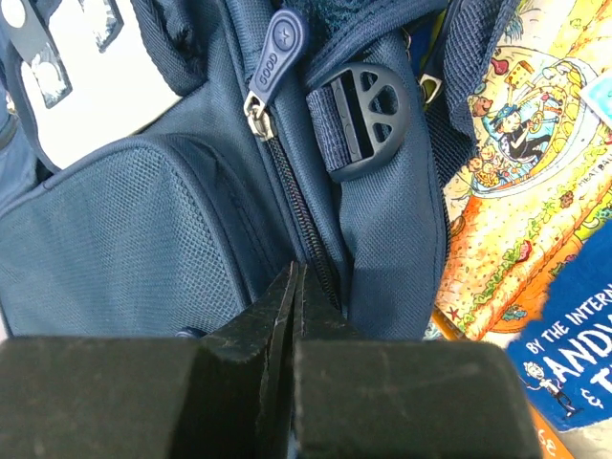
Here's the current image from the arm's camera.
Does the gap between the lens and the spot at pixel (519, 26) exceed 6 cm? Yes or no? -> Yes
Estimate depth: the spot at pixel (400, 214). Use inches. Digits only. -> 5
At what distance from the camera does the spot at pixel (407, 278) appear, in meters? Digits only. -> 0.14
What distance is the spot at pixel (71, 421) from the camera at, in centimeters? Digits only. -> 3
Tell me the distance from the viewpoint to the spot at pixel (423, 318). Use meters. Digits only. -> 0.15
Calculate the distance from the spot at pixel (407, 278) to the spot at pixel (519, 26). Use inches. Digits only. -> 4
